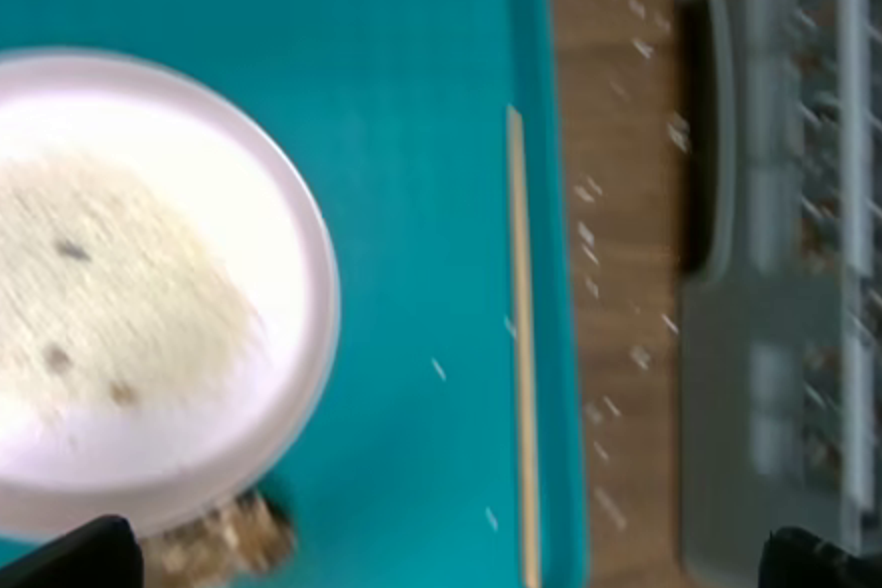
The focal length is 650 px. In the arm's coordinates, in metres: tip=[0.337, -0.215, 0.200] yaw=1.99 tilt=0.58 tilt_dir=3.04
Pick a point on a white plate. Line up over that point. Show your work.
White plate: pixel (21, 469)
Where the gripper would land: (308, 415)
Error right in the picture: about -0.112 m
Error up in the picture: about -0.019 m
Picture right, in the arm's axes = (cos(yaw), sin(yaw)) = (cos(1.99), sin(1.99)) = (-0.407, 0.913)
Picture up, in the arm's axes = (-sin(yaw), cos(yaw)) = (-0.913, -0.407)
Move = error right * picture right + error up * picture up = -0.112 * (-0.407, 0.913) + (-0.019) * (-0.913, -0.407) = (0.063, -0.095) m
Target = tip + move = (0.337, -0.215) + (0.063, -0.095) = (0.400, -0.310) m
Distance to move = sqrt(0.063^2 + (-0.095)^2) = 0.114 m
Already lined up (within 0.02 m)? 0.114 >= 0.02, so no
